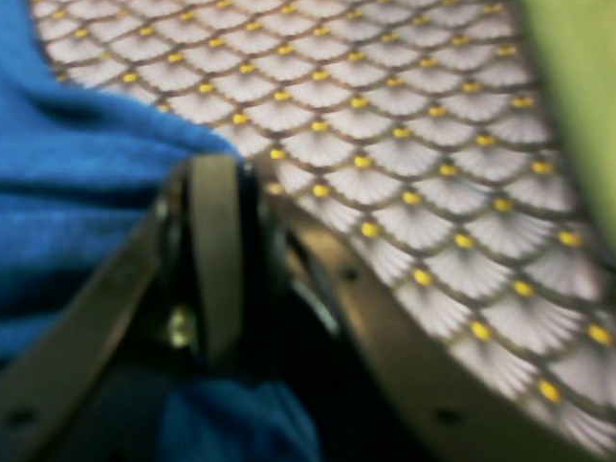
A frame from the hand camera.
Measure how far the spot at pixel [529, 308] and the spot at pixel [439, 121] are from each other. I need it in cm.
The Euclidean distance from the spot at pixel [529, 308] to the spot at pixel [439, 121] measures 10.3 centimeters.
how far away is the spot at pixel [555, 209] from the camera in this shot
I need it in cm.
Measured from the camera, the spot at pixel [555, 209] is 23.5 centimeters away.
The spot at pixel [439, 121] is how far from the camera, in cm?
Seen from the camera, the spot at pixel [439, 121] lies at a depth of 26.9 centimeters.
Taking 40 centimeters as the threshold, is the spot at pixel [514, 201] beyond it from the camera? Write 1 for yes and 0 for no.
0
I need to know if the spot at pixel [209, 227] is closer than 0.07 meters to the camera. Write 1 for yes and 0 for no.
0
